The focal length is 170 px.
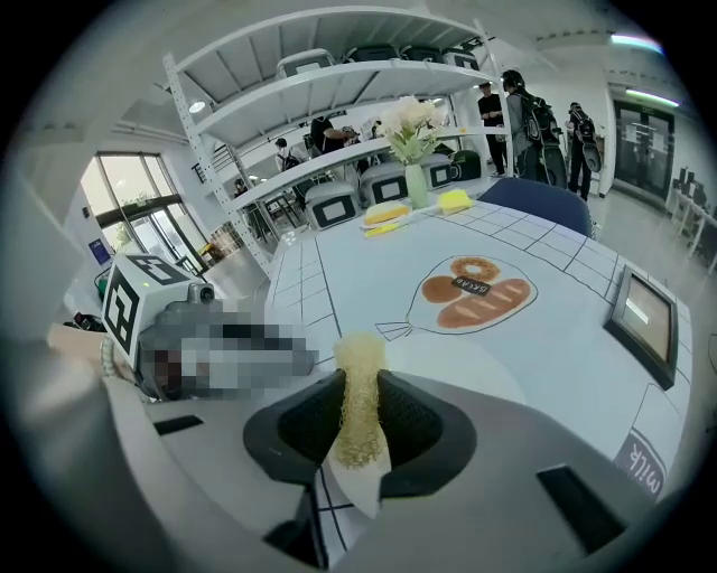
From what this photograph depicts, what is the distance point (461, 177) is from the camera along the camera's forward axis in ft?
3.725

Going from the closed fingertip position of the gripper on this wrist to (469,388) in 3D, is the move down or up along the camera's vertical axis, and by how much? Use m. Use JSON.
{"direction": "down", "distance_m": 0.028}

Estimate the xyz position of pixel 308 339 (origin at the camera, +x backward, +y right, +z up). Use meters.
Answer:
(-0.215, -0.071, -0.068)

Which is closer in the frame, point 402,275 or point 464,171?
point 402,275

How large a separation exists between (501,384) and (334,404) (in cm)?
12.8

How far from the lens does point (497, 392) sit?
98 mm

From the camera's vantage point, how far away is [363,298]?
243 mm

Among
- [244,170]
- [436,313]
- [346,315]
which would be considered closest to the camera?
[436,313]

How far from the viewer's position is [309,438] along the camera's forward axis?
6.5 centimetres

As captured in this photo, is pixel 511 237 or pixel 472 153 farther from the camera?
pixel 472 153

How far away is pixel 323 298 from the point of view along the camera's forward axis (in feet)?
0.904

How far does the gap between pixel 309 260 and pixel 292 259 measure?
0.278ft

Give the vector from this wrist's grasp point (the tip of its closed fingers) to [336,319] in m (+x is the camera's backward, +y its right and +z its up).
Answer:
(-0.122, -0.027, 0.011)

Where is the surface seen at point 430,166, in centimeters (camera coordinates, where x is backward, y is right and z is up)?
(-98.1, 48.2, 85.9)

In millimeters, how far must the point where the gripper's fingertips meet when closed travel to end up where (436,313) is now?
122

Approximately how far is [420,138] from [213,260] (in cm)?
544.0

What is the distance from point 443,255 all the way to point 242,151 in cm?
621.3

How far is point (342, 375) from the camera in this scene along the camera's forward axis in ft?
0.320

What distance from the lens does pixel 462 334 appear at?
0.153 meters

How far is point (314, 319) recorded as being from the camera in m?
0.242

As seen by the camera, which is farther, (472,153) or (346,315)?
(472,153)

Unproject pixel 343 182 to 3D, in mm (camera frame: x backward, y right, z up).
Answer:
(-882, -106, 615)

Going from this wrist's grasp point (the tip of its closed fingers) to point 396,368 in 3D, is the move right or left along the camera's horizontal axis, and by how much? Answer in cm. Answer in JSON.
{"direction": "right", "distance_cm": 3.9}

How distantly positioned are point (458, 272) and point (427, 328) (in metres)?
0.104

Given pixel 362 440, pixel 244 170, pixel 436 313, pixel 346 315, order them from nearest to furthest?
pixel 362 440
pixel 436 313
pixel 346 315
pixel 244 170

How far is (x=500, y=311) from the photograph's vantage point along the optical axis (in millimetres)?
153

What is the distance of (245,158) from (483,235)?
6105mm
